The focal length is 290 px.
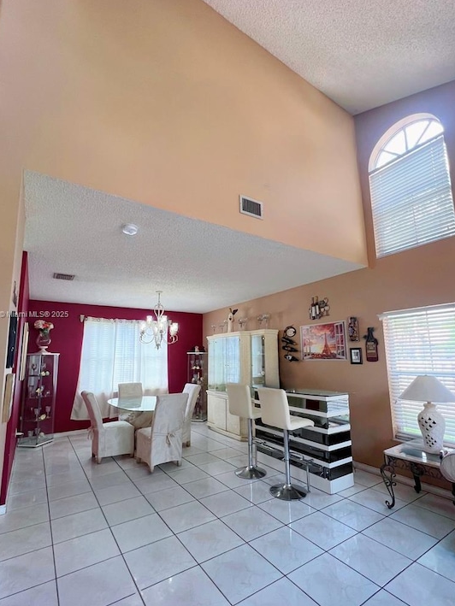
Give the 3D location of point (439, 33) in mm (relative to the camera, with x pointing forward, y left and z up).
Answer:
(2894, -2052, 2597)

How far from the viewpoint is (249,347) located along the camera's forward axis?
5.22 m

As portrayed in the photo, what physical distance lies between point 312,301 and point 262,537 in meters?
3.17

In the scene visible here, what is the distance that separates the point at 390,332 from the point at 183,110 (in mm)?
3314

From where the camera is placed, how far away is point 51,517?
8.80ft

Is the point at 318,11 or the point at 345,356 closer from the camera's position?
the point at 318,11

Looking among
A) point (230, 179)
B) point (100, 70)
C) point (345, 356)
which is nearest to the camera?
point (100, 70)

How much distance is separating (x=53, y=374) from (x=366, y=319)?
5.25 metres

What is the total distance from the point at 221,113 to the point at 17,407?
452 centimetres

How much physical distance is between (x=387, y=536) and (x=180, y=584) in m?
1.71

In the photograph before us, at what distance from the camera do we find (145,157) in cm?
232

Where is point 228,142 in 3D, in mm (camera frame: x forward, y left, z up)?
(2824, -16, 1520)

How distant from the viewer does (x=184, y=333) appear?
23.4 ft

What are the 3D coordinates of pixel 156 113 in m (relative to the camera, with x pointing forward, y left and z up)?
(2.44, 0.57, 1.54)

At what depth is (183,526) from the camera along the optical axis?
2.50 m

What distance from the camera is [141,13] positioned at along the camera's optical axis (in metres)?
2.57

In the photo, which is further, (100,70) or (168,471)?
(168,471)

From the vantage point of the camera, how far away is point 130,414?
474 centimetres

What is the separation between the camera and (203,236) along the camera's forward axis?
281 centimetres

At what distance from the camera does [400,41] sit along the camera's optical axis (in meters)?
3.05

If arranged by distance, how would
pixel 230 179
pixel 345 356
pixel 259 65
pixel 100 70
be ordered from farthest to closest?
pixel 345 356
pixel 259 65
pixel 230 179
pixel 100 70

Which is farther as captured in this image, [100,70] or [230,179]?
[230,179]

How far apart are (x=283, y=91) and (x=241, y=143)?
1.14 meters
